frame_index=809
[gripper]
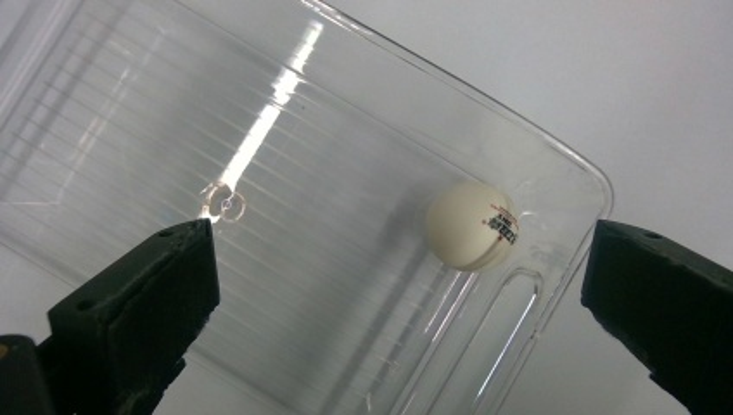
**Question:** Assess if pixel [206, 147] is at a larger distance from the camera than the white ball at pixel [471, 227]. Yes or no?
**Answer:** yes

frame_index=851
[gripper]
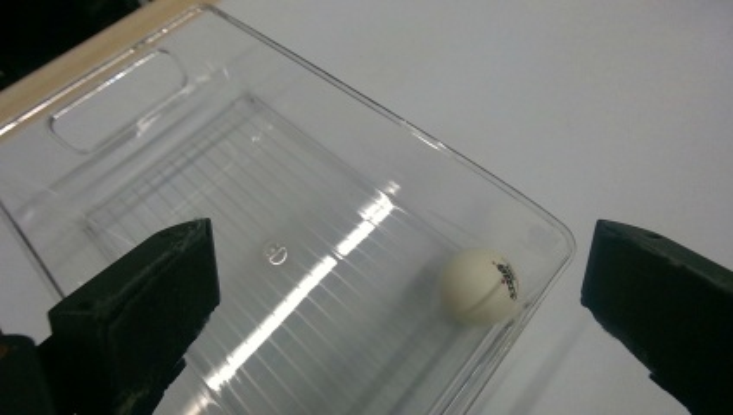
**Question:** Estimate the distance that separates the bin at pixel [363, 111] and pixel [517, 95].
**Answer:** 11.9 centimetres

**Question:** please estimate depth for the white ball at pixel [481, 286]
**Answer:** 17.7 centimetres

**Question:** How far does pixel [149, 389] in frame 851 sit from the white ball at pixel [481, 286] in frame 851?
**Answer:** 14.6 centimetres

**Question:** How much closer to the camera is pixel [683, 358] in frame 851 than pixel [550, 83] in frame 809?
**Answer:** 13.3 centimetres

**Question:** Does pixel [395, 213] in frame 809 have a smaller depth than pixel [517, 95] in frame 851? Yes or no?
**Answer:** yes

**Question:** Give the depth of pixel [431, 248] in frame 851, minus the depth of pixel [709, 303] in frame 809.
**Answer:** 17.1 centimetres

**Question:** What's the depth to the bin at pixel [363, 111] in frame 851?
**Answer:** 29.2 centimetres

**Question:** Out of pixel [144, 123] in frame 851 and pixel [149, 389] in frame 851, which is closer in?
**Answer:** pixel [149, 389] in frame 851

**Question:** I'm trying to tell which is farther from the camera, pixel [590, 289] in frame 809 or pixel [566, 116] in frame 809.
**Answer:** pixel [566, 116] in frame 809

